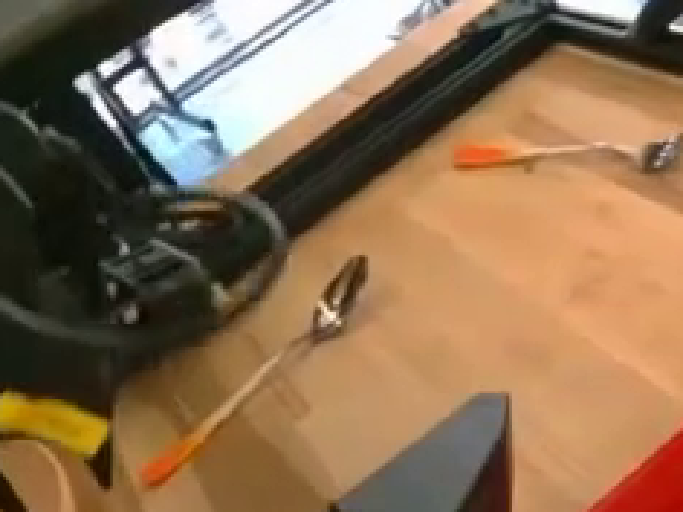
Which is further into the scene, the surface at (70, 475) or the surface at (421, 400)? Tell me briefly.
Farther: the surface at (70, 475)
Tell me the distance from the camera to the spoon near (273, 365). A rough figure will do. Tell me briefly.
It's 22 in away.
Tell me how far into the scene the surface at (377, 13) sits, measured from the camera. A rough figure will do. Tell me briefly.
Close to 135 in.
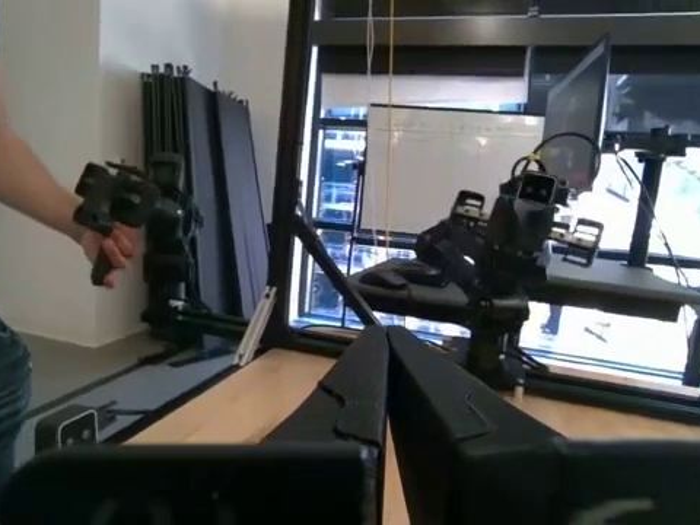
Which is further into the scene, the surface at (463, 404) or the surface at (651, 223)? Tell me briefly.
Farther: the surface at (651, 223)
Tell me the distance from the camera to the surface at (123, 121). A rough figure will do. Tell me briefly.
It's 111 in away.
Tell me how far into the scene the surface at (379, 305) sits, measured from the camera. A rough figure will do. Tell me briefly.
Close to 44 in.
